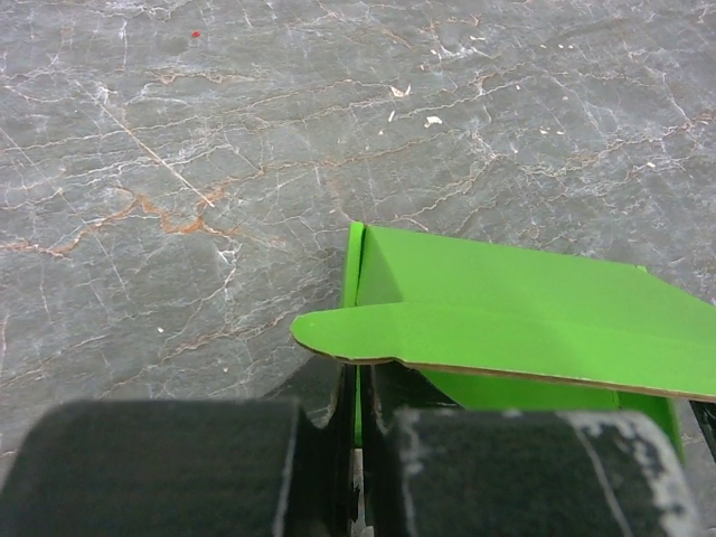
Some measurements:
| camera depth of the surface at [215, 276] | 0.18 m |
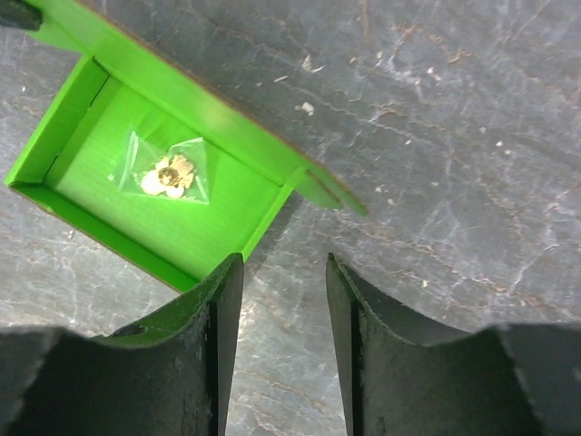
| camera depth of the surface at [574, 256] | 0.22 m |
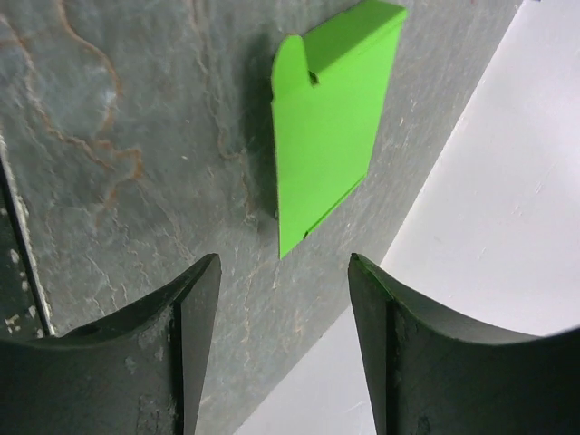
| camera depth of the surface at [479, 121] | 0.66 m |
